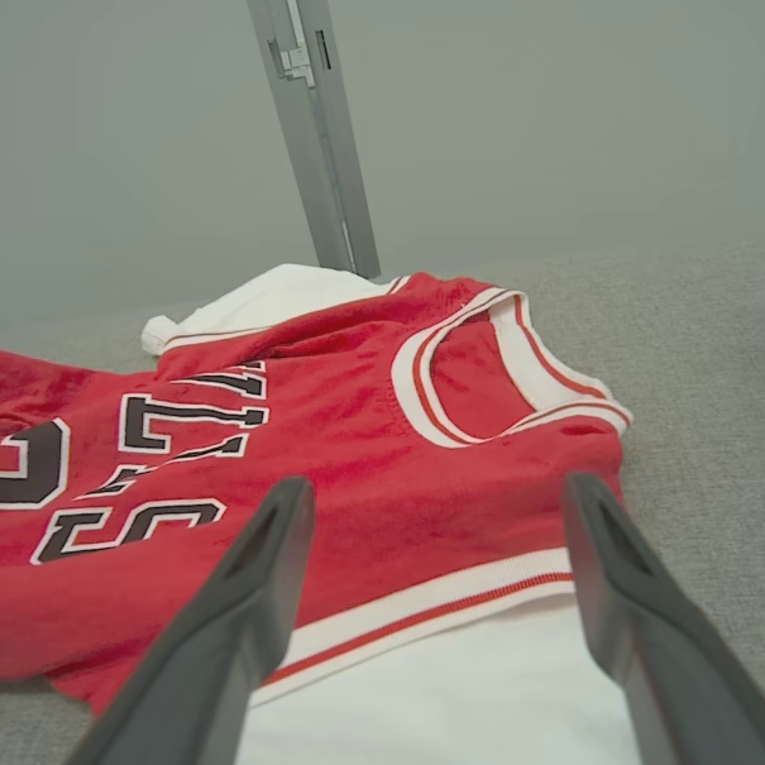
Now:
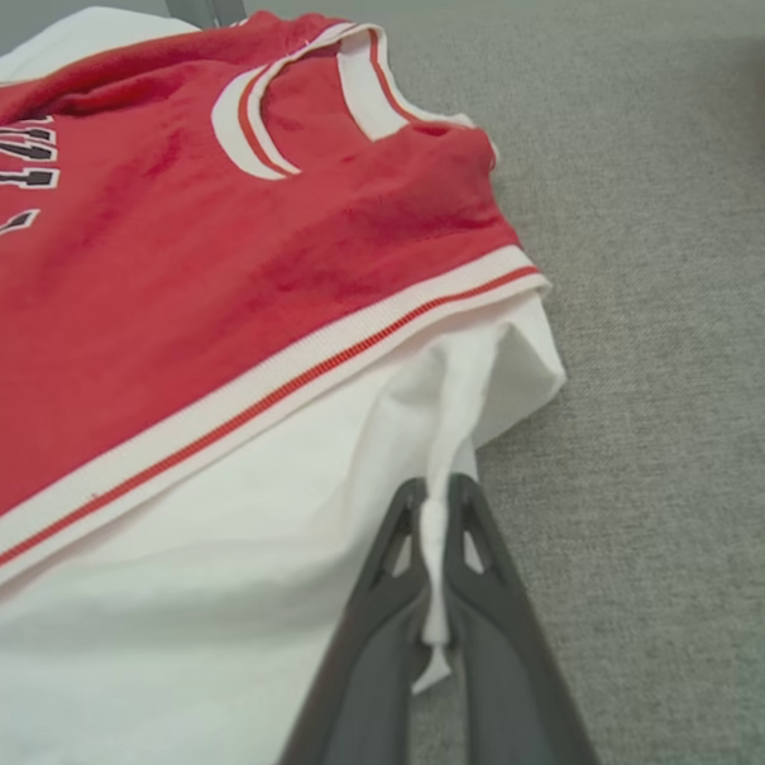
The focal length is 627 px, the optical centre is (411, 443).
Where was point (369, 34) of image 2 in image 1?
[514, 300]
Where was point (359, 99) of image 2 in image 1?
[516, 363]
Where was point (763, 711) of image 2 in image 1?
out of view
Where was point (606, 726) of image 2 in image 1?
out of view
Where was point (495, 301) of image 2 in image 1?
hidden
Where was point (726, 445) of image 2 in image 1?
out of view
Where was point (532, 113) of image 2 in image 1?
[663, 379]
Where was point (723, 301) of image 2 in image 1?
out of view
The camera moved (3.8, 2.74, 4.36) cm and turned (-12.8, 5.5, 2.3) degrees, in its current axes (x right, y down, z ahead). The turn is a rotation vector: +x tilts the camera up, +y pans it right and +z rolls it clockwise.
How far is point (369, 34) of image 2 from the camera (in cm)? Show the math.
In image 1: (514, 300)
Lens distortion: small
Corrected for the turn = (514, 300) rotated by (12.8, -5.5, -2.3) degrees = (449, 141)
Shift in y = 141 − 34 = 107 px
Pixels from centre = 141 − 443 = -302 px
Depth = (focal length × move down − pixels from centre × move ahead) ÷ shift = (627 × 2.74 − (-302) × 4.36) ÷ 107 = (1717.98 − (-1316.72)) ÷ 107 = 3034.7 ÷ 107 = 28.4 cm
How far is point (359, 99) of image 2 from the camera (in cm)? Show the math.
In image 1: (516, 363)
Lens distortion: small
Corrected for the turn = (516, 363) rotated by (12.8, -5.5, -2.3) degrees = (453, 212)
Shift in y = 212 − 99 = 113 px
Pixels from centre = 212 − 443 = -231 px
Depth = (focal length × move down − pixels from centre × move ahead) ÷ shift = (627 × 2.74 − (-231) × 4.36) ÷ 113 = (1717.98 − (-1007.16)) ÷ 113 = 2725.14 ÷ 113 = 24.1 cm
